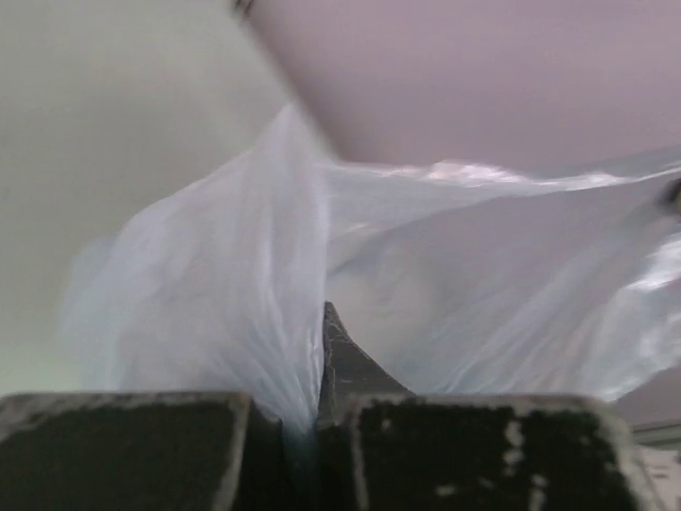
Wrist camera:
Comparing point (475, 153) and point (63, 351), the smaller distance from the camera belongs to point (63, 351).
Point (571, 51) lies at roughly sixty-two centimetres from the camera.
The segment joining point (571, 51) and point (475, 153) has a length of nineteen centimetres.
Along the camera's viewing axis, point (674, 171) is twenty-four centimetres out.
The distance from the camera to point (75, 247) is forty-eight centimetres.
